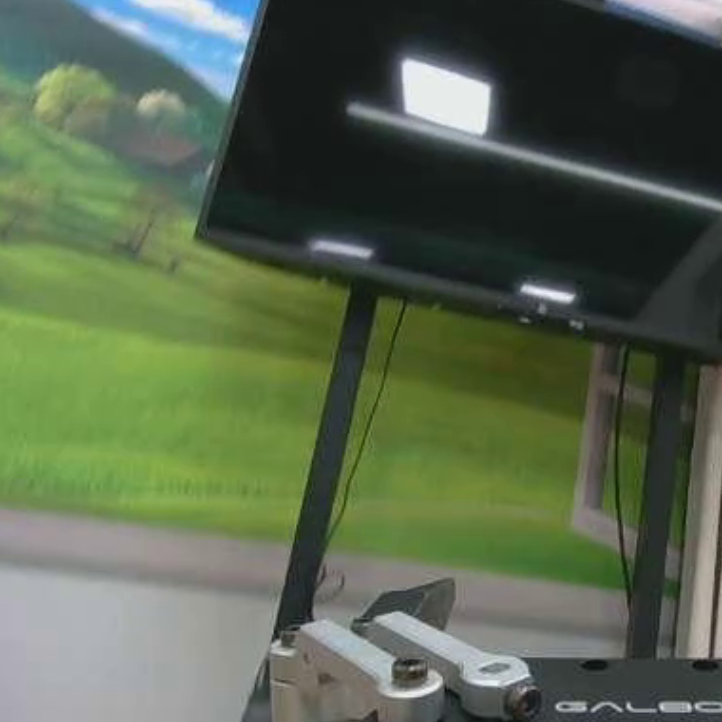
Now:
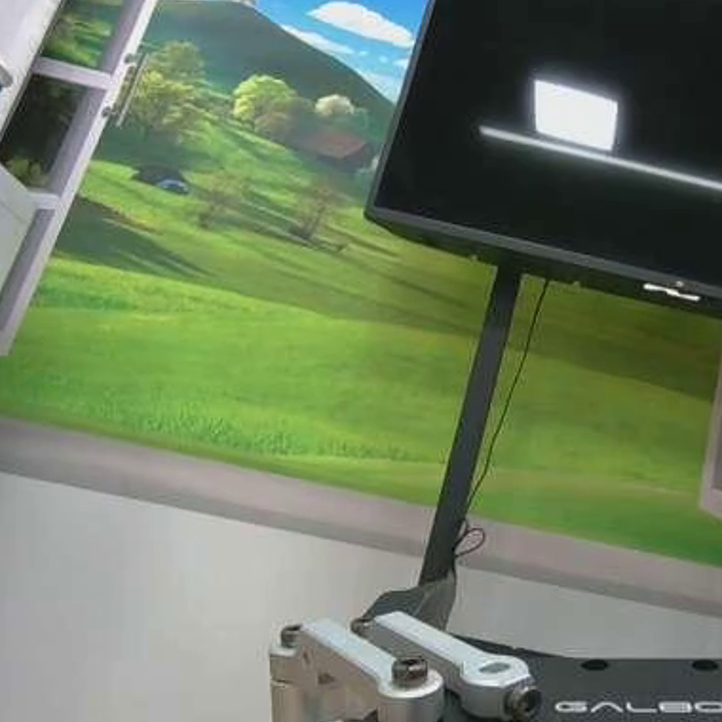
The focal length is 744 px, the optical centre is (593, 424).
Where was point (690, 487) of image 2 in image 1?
[561, 508]
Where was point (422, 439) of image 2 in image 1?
[276, 473]
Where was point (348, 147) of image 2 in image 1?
[178, 152]
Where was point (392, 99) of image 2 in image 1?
[225, 101]
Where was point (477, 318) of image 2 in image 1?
[331, 341]
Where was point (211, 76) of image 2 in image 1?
[7, 68]
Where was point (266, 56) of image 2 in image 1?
[75, 45]
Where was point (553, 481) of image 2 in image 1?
[419, 510]
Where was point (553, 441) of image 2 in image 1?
[418, 468]
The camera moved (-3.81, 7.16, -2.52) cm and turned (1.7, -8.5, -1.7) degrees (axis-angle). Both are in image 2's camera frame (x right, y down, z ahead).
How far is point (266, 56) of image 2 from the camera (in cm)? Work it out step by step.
Same point in image 1: (75, 45)
Lens distortion: small
With the camera's turn undone = (75, 45) rotated by (-1.7, 8.5, 1.7) degrees = (240, 90)
Disparity in y = 90 - 56 = 34 px
Pixels from centre = 90 - 424 = -334 px
Depth = (focal length * move down - pixels from centre * move ahead) / disparity = (744 * 7.16 - (-334) * (-2.52)) / 34 = (5327.04 - 841.68) / 34 = 4485.36 / 34 = 131.9 cm
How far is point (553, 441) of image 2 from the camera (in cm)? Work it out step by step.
Same point in image 1: (418, 468)
Lens distortion: small
With the camera's turn undone = (418, 468) rotated by (-1.7, 8.5, 1.7) degrees = (530, 485)
Disparity in y = 485 - 441 = 44 px
Pixels from centre = 485 - 424 = 61 px
Depth = (focal length * move down - pixels from centre * move ahead) / disparity = (744 * 7.16 - 61 * (-2.52)) / 44 = (5327.04 - (-153.72)) / 44 = 5480.76 / 44 = 124.6 cm
